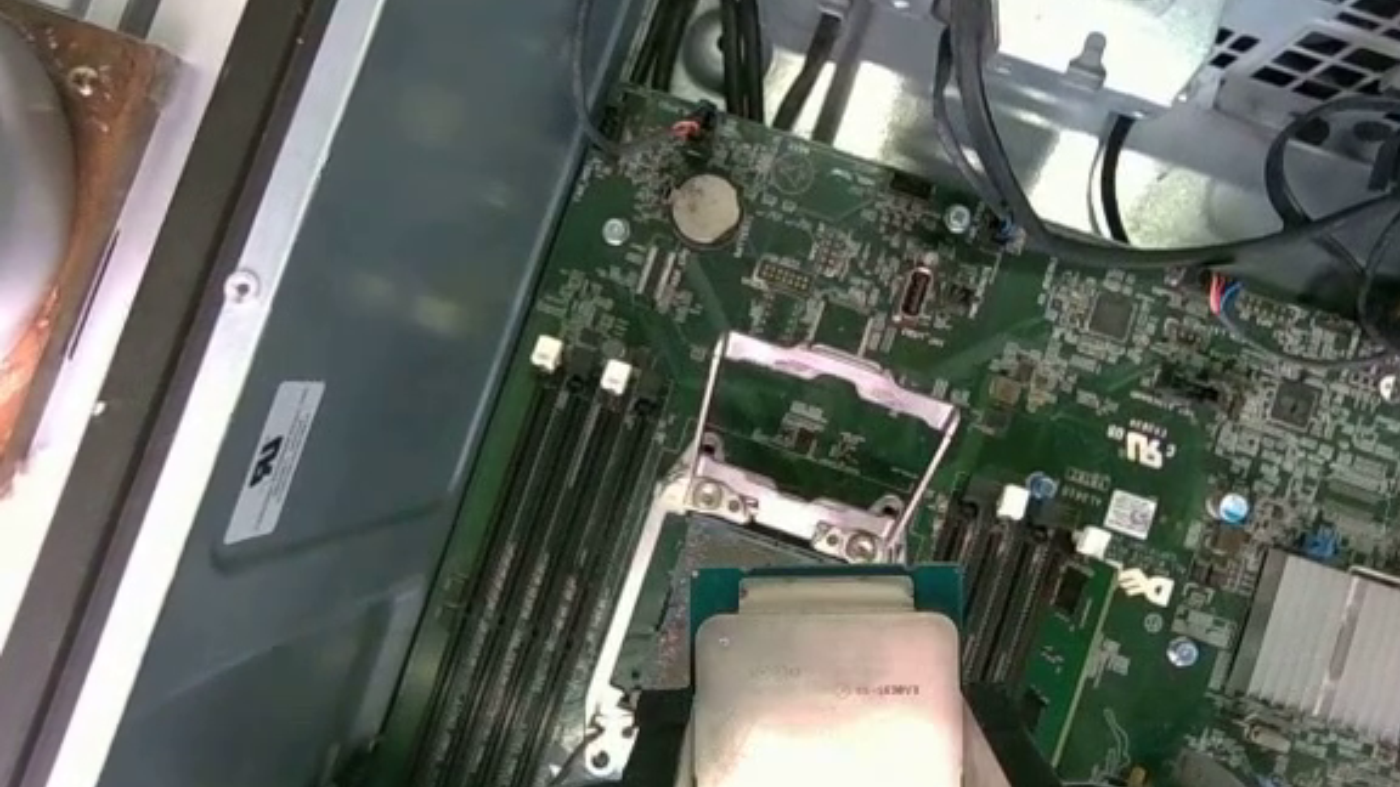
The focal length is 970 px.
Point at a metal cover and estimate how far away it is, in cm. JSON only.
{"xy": [830, 712], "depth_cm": 15.0}
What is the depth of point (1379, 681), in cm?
26.4
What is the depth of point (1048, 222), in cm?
29.1
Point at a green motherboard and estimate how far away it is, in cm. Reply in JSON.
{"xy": [1148, 431], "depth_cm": 28.0}
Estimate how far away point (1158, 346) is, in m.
0.28
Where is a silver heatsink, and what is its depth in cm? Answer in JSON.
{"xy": [1330, 652], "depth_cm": 26.6}
